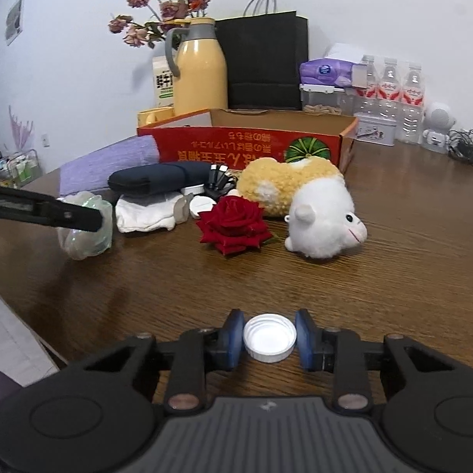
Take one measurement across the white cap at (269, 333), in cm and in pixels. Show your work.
True size ≈ 2.6 cm
Opposite edges: (269, 313), (269, 363)
Apparent size = 363 − 313 = 50 px
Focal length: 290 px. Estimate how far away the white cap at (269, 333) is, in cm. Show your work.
Depth = focal length × true size / apparent size = 290 × 2.6 / 50 = 15.1 cm
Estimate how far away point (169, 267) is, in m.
0.222
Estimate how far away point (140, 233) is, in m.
0.266
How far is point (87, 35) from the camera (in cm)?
83.6
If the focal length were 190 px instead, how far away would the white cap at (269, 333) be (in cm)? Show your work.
Depth = focal length × true size / apparent size = 190 × 2.6 / 50 = 9.9 cm
